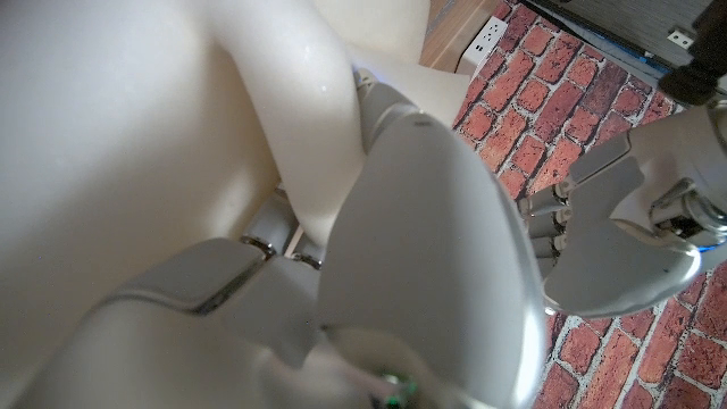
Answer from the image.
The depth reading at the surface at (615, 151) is 17.1 cm.
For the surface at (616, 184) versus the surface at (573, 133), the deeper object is the surface at (573, 133).
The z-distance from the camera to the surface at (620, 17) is 132.0 cm.
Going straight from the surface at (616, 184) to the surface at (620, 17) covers 188.6 cm.
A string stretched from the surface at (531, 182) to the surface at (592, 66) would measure 37.3 cm.
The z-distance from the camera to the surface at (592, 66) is 67.0 cm.
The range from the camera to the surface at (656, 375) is 49.8 cm.
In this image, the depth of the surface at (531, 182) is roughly 59.0 cm.
